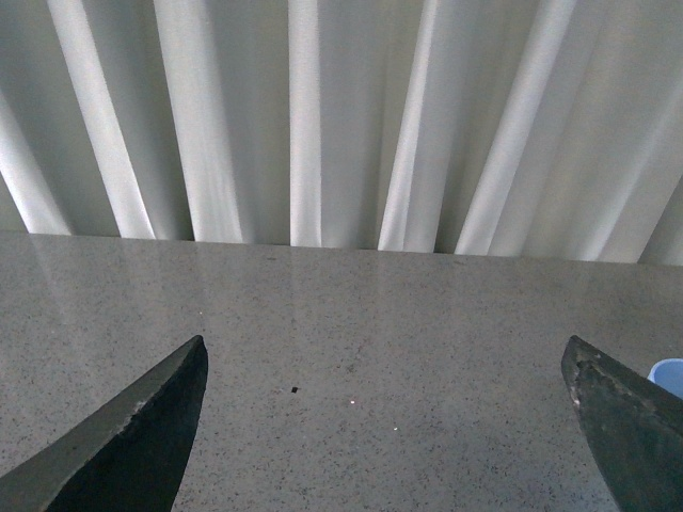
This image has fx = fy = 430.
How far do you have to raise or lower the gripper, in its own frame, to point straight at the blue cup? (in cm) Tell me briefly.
Roughly 16.5 centimetres down.

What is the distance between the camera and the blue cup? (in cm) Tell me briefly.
Maybe 32.3 centimetres.

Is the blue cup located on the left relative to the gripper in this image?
No.

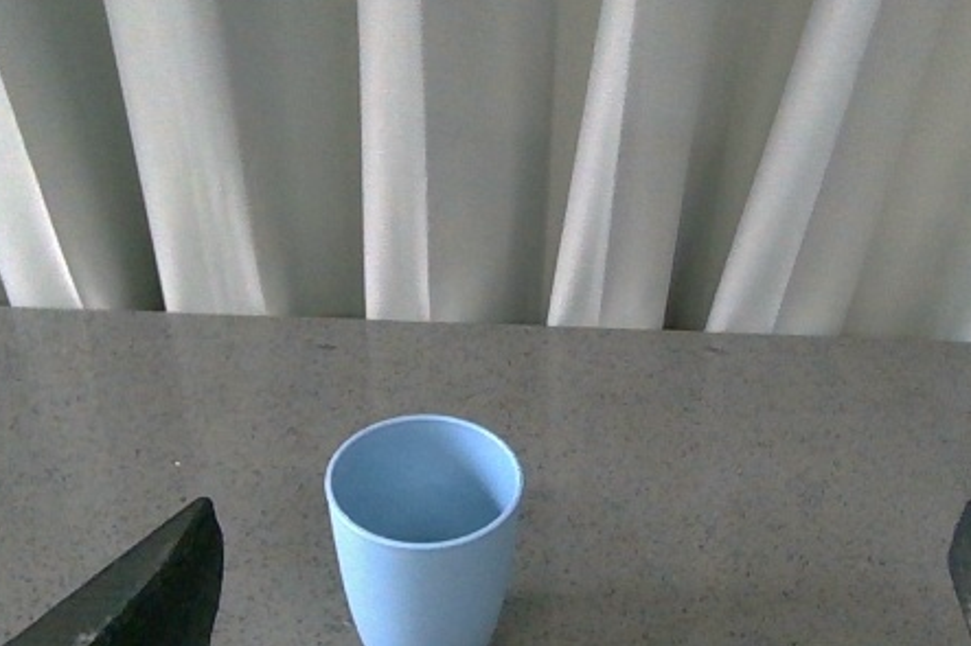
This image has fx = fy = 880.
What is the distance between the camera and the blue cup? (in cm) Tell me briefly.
Maybe 39.4 centimetres.

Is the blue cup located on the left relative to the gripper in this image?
Yes.

